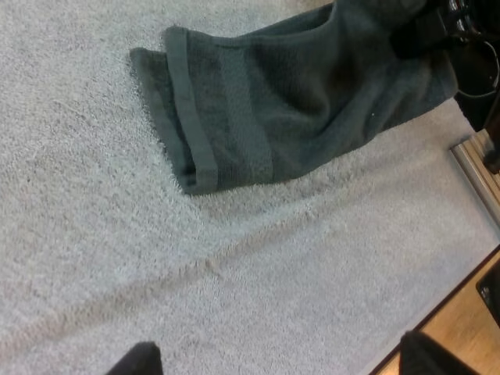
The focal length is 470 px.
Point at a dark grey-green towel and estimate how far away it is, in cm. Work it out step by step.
Position in the image: (258, 107)
Opposite edges: (285, 20), (309, 171)
Size in pixels = √((309 - 285)² + (171 - 20)²) = 153 px
True size ≈ 13.8 cm
Distance from the camera = focal length · true size / size in pixels = 470 · 13.8 / 153 = 42.4 cm
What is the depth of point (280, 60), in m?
0.39
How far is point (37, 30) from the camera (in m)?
0.31
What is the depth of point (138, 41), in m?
0.35
